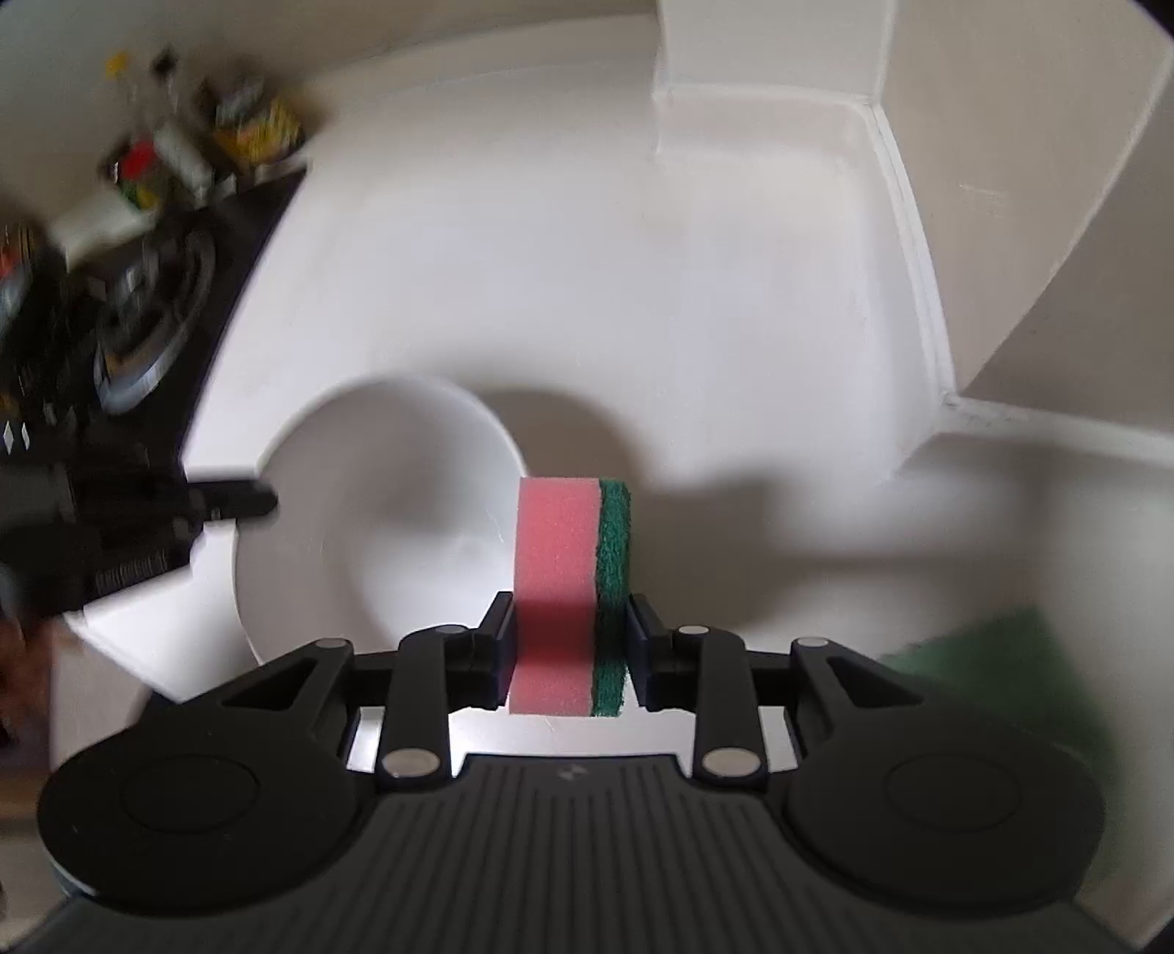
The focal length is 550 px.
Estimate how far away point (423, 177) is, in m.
0.40
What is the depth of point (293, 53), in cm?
40.3
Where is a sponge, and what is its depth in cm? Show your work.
Location: (572, 521)
Edges: (566, 715), (576, 479)
Size in the image = √((576 - 566)² + (715 - 479)²) = 236 px
Real size ≈ 6.0 cm
Distance from the camera = focal length × real size / size in the image = 550 × 6.0 / 236 = 14.0 cm
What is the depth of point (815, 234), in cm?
30.9
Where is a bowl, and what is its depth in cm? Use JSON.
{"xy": [389, 538], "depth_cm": 28.7}
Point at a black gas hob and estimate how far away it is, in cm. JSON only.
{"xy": [111, 369], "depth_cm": 41.0}
